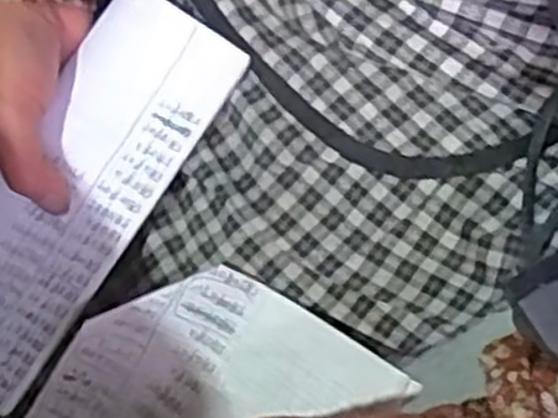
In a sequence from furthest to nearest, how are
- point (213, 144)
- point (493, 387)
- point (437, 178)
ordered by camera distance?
point (213, 144) > point (437, 178) > point (493, 387)

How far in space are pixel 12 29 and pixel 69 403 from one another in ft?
0.591

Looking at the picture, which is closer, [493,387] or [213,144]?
[493,387]

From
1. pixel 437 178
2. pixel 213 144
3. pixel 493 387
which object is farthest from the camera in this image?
pixel 213 144

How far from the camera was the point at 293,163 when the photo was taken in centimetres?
43.7

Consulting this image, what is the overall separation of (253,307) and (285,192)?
0.187 ft

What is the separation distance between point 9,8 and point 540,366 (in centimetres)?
27.8

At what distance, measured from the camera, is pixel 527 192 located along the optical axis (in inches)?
16.12

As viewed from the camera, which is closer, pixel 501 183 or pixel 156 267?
pixel 501 183

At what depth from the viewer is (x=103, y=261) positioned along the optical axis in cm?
44.8

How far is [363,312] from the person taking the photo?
445 mm

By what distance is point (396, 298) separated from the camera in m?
0.435

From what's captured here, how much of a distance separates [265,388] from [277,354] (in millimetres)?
17

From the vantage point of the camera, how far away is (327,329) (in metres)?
0.433

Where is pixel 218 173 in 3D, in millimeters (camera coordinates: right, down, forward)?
(-29, -17, 443)

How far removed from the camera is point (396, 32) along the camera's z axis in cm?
39.9

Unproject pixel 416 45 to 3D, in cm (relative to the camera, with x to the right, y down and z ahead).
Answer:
(5.9, -7.0, 39.6)

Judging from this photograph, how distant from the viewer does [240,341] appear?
0.444 m

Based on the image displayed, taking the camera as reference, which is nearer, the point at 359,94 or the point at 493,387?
the point at 493,387

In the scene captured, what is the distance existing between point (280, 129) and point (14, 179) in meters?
0.127

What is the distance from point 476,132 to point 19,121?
20.7cm

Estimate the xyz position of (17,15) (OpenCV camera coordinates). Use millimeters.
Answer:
(-121, -89, 423)

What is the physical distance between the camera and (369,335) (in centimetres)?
44.7
